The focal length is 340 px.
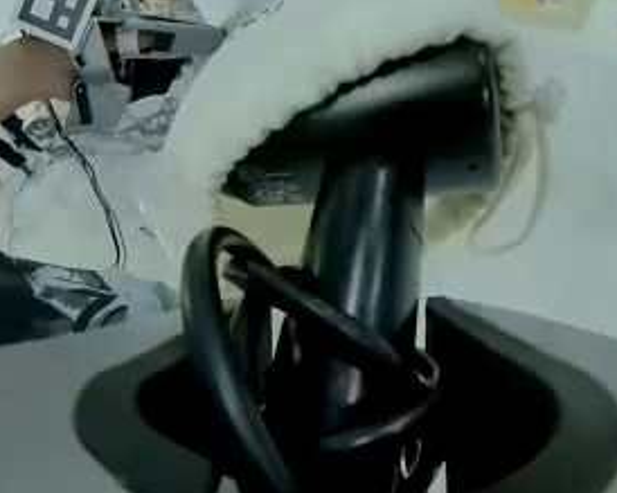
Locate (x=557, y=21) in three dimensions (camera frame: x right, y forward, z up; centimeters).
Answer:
(22.4, 20.8, 18.8)

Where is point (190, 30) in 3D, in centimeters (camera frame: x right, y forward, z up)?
(-11.7, 26.8, 19.2)

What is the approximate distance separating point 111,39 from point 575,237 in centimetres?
46.5

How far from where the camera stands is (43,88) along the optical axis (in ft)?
0.78

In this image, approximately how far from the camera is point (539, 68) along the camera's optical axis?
0.816 ft

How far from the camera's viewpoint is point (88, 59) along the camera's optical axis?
233 millimetres

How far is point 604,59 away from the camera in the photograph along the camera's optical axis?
0.654ft

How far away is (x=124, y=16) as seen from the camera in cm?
23.5

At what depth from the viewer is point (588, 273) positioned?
0.27 metres

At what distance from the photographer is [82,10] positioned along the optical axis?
0.668ft

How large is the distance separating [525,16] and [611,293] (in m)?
0.28

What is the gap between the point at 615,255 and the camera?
0.840 feet

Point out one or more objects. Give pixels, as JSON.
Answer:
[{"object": "black hair dryer", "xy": [356, 192]}]

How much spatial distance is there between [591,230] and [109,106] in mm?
464

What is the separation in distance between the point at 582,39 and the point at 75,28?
44.2 centimetres
